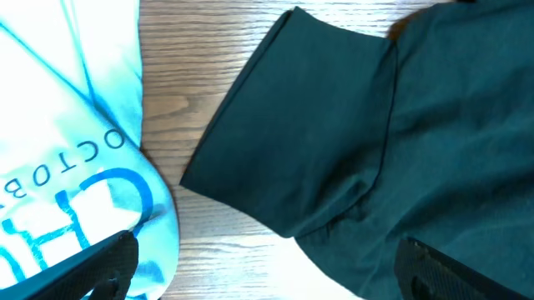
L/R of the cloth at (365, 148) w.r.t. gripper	right
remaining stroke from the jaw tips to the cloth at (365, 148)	4.7 inches
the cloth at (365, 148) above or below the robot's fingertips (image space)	above
